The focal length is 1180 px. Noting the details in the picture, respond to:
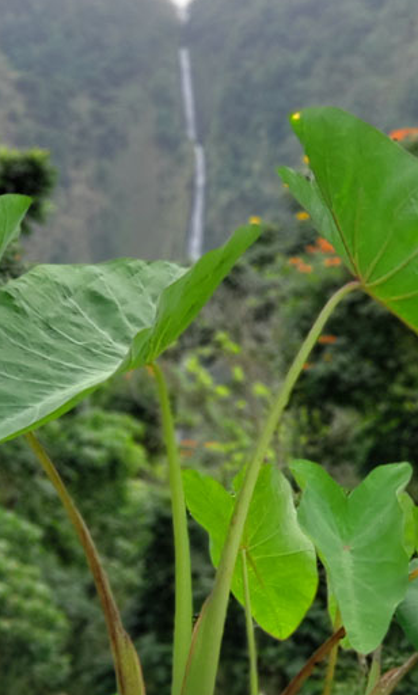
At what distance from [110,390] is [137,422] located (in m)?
1.95

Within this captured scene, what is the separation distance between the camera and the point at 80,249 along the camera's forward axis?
2173 centimetres

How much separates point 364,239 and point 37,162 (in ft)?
20.1

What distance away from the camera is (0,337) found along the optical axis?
1438mm

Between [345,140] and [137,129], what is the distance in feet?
84.5

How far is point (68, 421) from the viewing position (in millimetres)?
7370

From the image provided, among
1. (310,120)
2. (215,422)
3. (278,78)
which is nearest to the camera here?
(310,120)

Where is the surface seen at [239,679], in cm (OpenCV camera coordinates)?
(17, 184, 652)

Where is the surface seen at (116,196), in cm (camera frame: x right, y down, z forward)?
(-192, -312, 2427)

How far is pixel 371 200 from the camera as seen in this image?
1.44 metres

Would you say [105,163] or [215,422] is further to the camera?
[105,163]

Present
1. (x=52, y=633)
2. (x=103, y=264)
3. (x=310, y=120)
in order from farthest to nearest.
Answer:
1. (x=52, y=633)
2. (x=103, y=264)
3. (x=310, y=120)

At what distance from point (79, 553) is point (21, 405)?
730 cm

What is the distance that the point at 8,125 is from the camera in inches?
1019

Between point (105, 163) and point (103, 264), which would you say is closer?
point (103, 264)

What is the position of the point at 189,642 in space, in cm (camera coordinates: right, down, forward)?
(-3, 39, 153)

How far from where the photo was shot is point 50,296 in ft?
5.06

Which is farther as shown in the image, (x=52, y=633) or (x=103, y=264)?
(x=52, y=633)

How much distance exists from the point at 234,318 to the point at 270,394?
1.87 metres

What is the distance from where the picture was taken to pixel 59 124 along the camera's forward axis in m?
26.7

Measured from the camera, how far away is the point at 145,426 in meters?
9.62

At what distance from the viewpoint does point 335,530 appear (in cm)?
134

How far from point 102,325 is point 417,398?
499cm
